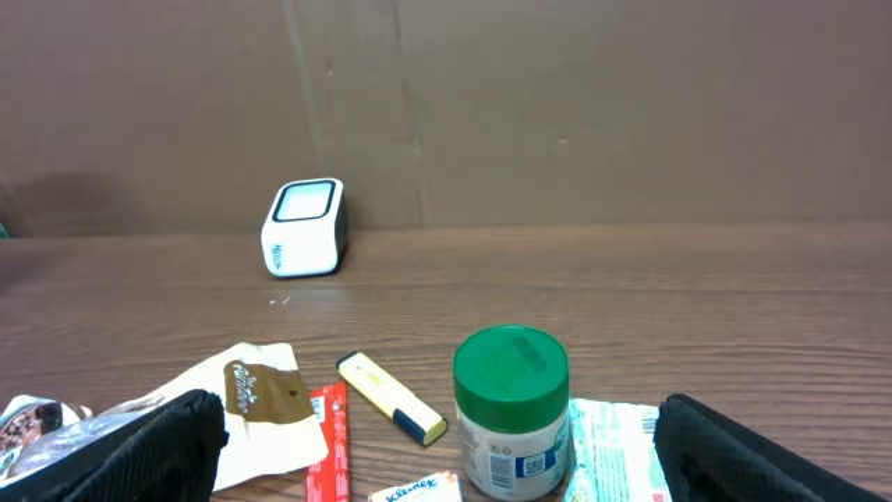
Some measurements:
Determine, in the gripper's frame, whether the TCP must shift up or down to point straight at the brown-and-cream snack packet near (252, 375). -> Down.
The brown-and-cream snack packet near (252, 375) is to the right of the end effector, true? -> Nope.
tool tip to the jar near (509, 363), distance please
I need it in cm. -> 16.3 cm.
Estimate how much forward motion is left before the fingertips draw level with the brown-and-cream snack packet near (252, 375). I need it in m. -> 0.207 m.
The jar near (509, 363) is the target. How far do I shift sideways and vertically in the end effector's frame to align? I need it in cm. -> Right 3.7 cm / down 9.1 cm.
